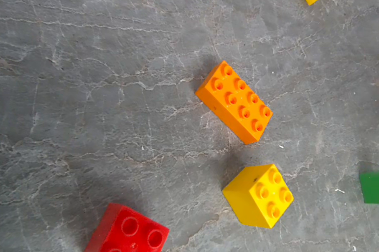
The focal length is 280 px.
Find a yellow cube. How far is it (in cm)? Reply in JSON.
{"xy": [258, 195], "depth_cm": 19.9}
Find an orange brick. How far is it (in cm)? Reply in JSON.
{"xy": [234, 100], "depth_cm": 22.8}
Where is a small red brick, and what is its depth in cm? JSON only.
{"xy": [125, 246], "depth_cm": 14.8}
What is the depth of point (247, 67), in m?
0.270
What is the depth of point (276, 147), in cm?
26.9
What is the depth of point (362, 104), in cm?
36.2
